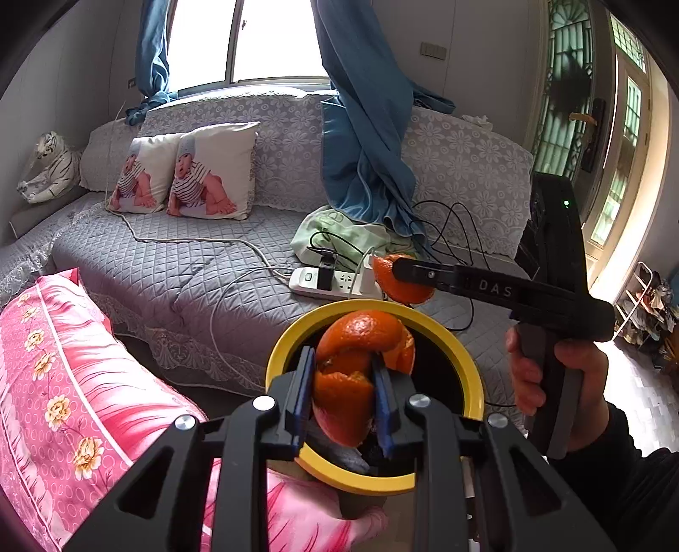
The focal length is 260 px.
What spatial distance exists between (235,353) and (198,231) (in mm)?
457

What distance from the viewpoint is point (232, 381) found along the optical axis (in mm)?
583

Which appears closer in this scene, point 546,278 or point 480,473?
point 480,473

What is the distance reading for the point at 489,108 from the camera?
85.6 cm

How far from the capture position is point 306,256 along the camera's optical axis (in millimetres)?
623

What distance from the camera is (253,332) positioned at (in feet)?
1.615

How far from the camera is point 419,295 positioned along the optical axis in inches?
8.21

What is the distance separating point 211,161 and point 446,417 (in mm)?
997

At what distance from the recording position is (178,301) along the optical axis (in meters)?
0.510

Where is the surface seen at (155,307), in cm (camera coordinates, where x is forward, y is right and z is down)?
(50.2, -43.3, 4.4)

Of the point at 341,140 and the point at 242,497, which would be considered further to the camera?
the point at 341,140

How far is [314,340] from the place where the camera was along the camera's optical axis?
0.351 m

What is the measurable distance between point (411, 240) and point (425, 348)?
0.390 m

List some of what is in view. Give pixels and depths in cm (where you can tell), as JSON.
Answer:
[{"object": "curled orange peel", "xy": [360, 369], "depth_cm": 9.9}, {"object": "hanging blue curtain", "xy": [365, 128], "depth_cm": 70.9}, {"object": "grey quilted sofa", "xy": [169, 263], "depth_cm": 57.7}, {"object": "yellow-rimmed black bin", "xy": [445, 335], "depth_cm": 35.8}, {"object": "pink flowered quilt", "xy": [64, 381]}]

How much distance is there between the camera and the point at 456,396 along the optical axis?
0.313 m

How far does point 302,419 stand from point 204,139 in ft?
3.400

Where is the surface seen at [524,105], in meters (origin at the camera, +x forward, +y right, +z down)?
(0.781, 0.898, -0.892)

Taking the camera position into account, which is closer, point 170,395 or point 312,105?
point 170,395
